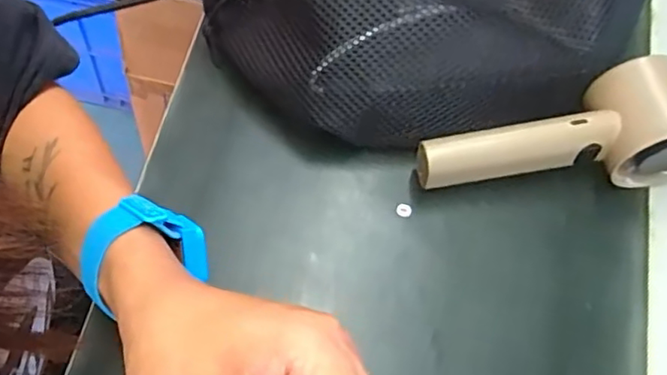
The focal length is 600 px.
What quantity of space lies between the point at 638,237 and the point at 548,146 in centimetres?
7.8

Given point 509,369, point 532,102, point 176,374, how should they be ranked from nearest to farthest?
point 176,374
point 509,369
point 532,102

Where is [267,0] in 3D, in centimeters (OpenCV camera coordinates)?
(-4.2, -11.4, 37.0)

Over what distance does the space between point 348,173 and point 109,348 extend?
0.611 feet

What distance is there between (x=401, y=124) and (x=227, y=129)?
117mm

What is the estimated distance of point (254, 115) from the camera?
409 millimetres

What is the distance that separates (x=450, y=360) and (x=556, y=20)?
8.13 inches

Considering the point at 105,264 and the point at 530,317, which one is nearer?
the point at 105,264

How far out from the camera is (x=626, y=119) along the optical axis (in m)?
0.374

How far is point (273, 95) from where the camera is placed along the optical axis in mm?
400

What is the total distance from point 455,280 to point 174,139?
0.205 meters

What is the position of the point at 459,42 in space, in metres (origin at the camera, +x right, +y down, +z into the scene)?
(0.071, -0.085, 0.377)

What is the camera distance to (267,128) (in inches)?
15.95

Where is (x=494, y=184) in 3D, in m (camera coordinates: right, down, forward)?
(0.097, -0.001, 0.397)

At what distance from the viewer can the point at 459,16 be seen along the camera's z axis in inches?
14.93

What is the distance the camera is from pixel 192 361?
0.189m

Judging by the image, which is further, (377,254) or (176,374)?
(377,254)

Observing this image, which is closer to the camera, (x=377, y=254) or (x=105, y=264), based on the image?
(x=105, y=264)

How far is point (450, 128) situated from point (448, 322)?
115mm

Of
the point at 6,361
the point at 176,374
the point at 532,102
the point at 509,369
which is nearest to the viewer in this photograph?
the point at 176,374

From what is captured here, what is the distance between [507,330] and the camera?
1.164ft

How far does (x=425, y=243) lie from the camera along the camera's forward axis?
14.85 inches

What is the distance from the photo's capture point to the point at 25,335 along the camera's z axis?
0.778 ft
